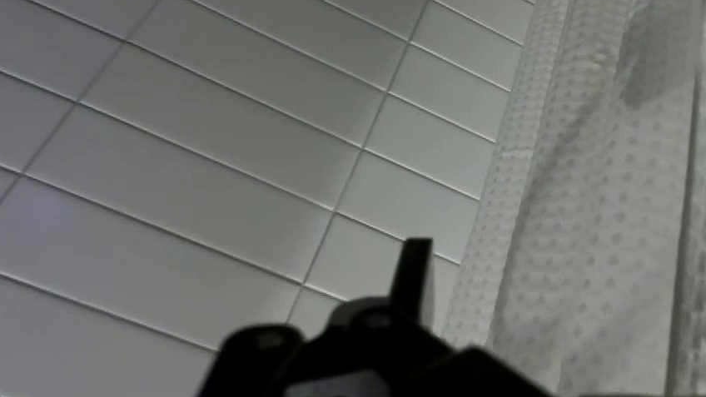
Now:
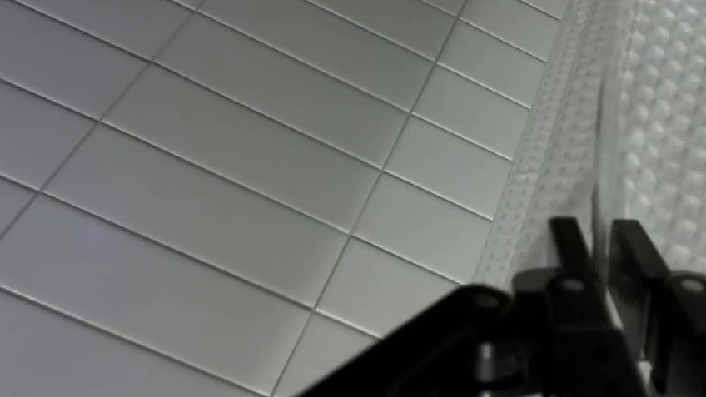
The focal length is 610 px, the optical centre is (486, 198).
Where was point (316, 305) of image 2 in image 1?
[305, 280]
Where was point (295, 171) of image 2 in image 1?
[277, 150]
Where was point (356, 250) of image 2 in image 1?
[341, 227]
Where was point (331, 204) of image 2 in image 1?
[314, 182]
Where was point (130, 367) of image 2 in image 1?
[126, 344]
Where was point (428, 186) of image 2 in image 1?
[407, 164]
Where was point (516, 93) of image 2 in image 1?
[488, 72]
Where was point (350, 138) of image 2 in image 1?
[330, 117]
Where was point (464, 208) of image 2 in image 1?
[442, 184]
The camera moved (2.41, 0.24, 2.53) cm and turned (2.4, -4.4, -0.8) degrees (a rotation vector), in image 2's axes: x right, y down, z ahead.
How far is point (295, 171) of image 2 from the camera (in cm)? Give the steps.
Same point in image 1: (277, 150)
Lens distortion: small
Without the rotation = (277, 150) rotated by (-2.4, 4.4, 0.8) degrees = (329, 174)
Disparity in x = 329 - 295 = 34 px
Pixels from centre = 329 - 486 = -157 px
Depth = (focal length × move right - pixels from centre × move ahead) / disparity = (610 × 2.41 - (-157) × 2.53) / 34 = (1470.1 - (-397.21)) / 34 = 1867.31 / 34 = 54.9 cm
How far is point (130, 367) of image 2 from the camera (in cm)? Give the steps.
Same point in image 1: (126, 344)
Lens distortion: small
Without the rotation = (126, 344) rotated by (-2.4, 4.4, 0.8) degrees = (181, 360)
Disparity in x = 181 - 130 = 51 px
Pixels from centre = 181 - 486 = -305 px
Depth = (focal length × move right - pixels from centre × move ahead) / disparity = (610 × 2.41 - (-305) × 2.53) / 51 = (1470.1 - (-771.65)) / 51 = 2241.75 / 51 = 44.0 cm
